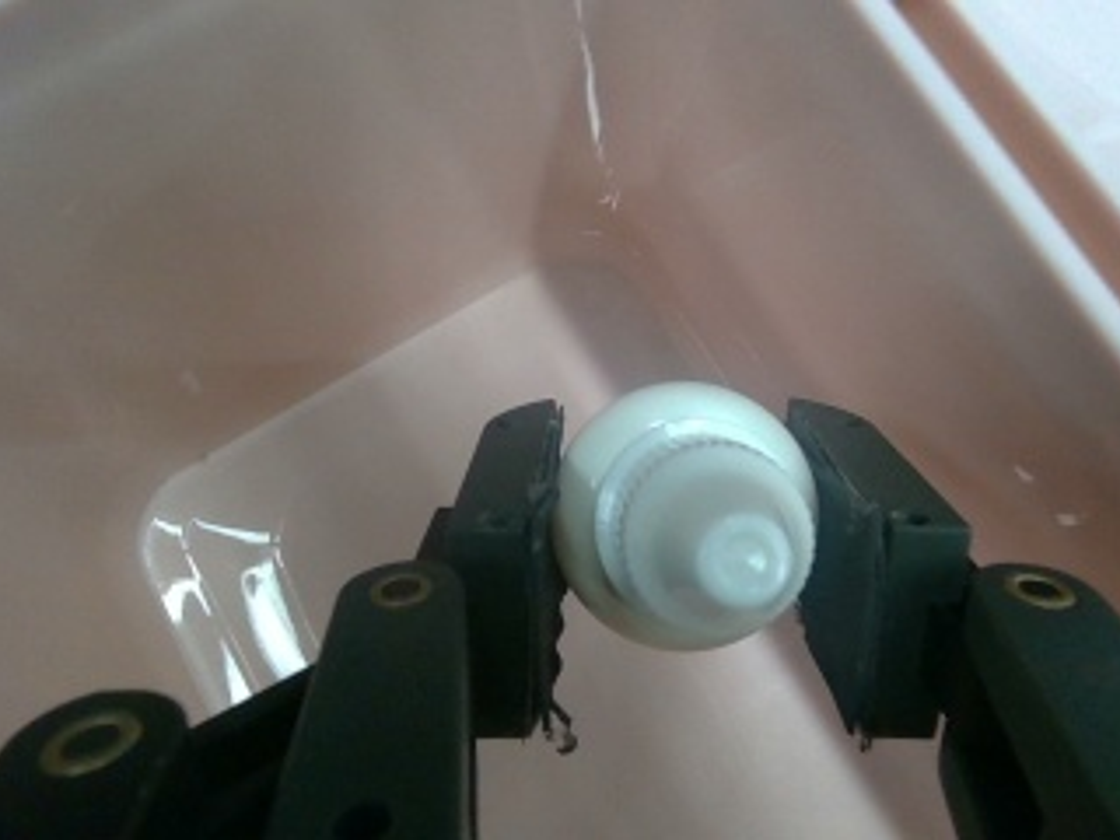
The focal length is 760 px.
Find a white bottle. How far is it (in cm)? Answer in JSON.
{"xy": [684, 523], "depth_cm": 7.7}
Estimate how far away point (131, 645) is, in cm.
17.7
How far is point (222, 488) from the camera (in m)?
0.189
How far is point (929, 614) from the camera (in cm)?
7.5
